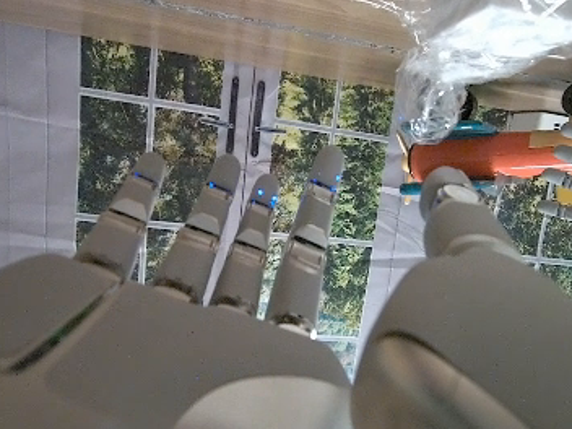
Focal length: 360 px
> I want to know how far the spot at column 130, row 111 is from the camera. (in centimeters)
approx. 62.7 cm
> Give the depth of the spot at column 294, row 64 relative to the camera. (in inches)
approx. 22.7 in
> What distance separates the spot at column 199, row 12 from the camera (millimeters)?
approx. 380 mm
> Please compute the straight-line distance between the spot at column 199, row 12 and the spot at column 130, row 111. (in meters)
approx. 0.306 m
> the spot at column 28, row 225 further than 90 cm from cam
no
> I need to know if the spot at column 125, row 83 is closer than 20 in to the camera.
no
